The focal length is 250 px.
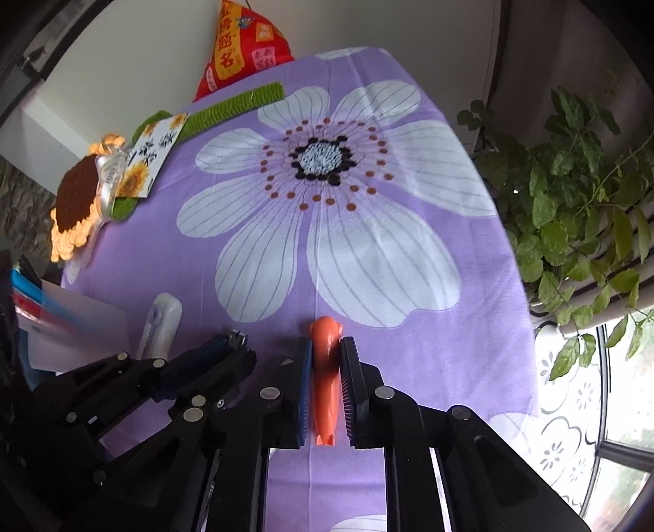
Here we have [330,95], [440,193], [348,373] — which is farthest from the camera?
[330,95]

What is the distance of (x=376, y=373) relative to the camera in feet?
0.30

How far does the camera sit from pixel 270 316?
14.8 centimetres

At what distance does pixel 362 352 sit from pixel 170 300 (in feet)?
0.45

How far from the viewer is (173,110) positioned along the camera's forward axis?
1.373ft

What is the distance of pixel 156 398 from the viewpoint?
0.10 m

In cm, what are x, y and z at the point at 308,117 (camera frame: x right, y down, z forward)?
(-1.5, -14.5, 19.2)

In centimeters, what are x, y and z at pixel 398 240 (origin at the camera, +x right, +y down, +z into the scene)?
(4.3, -2.3, 14.3)

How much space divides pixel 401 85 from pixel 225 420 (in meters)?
0.28

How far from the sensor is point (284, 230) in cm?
16.3

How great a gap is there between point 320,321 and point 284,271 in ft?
0.15

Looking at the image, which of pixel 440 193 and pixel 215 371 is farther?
pixel 440 193

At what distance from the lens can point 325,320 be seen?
12.2 cm

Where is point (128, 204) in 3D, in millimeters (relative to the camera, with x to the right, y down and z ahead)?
(-211, -81, 201)

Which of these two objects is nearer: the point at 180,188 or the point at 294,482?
the point at 294,482

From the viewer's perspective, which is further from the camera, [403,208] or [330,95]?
[330,95]

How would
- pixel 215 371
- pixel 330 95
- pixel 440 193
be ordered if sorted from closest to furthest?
pixel 215 371
pixel 440 193
pixel 330 95

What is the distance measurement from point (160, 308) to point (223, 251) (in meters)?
0.06

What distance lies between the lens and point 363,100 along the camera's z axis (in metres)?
0.18

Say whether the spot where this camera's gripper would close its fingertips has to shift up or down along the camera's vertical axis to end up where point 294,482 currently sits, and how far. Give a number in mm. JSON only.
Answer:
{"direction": "down", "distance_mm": 84}

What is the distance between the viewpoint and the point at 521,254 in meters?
0.30

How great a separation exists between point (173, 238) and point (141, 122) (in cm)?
53.4

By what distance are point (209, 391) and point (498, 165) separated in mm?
495

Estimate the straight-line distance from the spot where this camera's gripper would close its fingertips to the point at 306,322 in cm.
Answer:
2.1

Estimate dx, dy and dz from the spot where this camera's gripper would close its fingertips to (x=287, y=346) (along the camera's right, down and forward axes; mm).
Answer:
(-23, 2, 11)

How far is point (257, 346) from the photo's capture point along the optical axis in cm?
14.4

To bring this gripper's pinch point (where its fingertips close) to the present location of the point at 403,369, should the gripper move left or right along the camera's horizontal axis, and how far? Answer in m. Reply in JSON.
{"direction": "right", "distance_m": 0.040}
